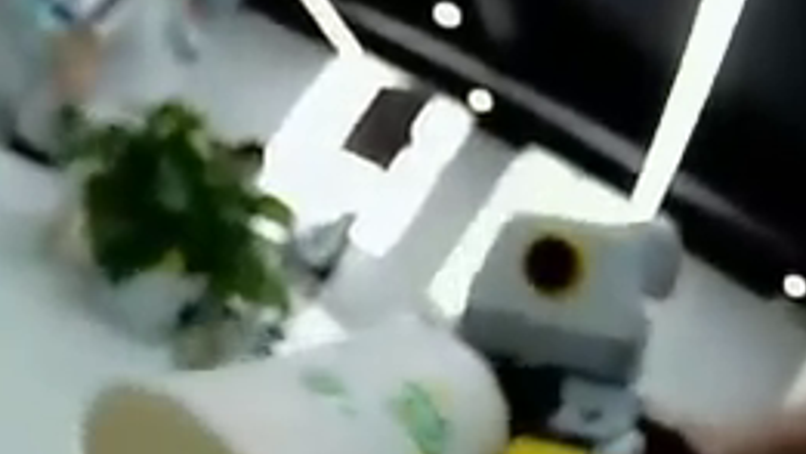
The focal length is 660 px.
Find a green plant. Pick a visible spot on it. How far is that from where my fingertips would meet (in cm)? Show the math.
Where the fingertips would meet: pixel (391, 445), depth ≈ 12.4 cm
Green plant: pixel (174, 202), depth ≈ 79.6 cm
Forward = object depth − fingertip depth = 79.6 − 12.4 = 67.2 cm
Right of the fingertips ≈ -28.8 cm
Down from the fingertips ≈ -3.7 cm
Total distance = √(forward² + right² + down²) = √(67.2² + (-28.8)² + (-3.7)²) = 73.2 cm
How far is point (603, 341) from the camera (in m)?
0.245
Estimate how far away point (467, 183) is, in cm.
574.3
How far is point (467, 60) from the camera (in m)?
5.184
